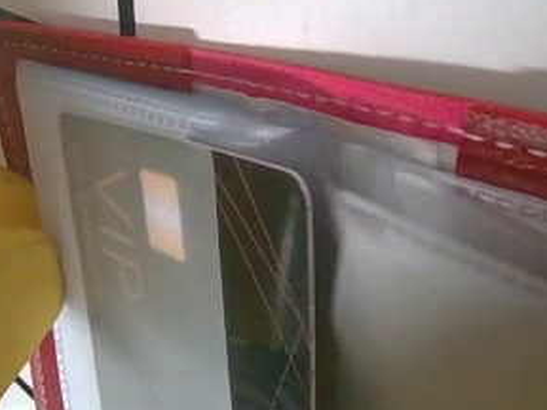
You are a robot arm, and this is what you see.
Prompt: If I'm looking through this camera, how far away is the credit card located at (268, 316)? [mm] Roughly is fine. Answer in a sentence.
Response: The credit card located at (268, 316) lies at roughly 90 mm from the camera.

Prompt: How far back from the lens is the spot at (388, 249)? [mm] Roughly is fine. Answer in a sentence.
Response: The distance between the lens and the spot at (388, 249) is 80 mm.

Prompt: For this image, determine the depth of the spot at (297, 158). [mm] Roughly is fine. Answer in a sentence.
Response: In camera coordinates, the spot at (297, 158) has a depth of 82 mm.

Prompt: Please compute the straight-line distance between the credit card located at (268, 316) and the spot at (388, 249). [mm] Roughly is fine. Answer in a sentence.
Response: The credit card located at (268, 316) and the spot at (388, 249) are 19 mm apart.

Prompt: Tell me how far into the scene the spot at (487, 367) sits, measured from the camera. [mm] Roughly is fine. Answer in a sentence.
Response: From the viewpoint of this photo, the spot at (487, 367) is 75 mm away.

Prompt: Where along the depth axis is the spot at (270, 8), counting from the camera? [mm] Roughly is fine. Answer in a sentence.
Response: The distance between the lens and the spot at (270, 8) is 86 mm.

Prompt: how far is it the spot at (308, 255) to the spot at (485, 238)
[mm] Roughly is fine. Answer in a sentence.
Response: The segment joining the spot at (308, 255) and the spot at (485, 238) has a length of 20 mm.

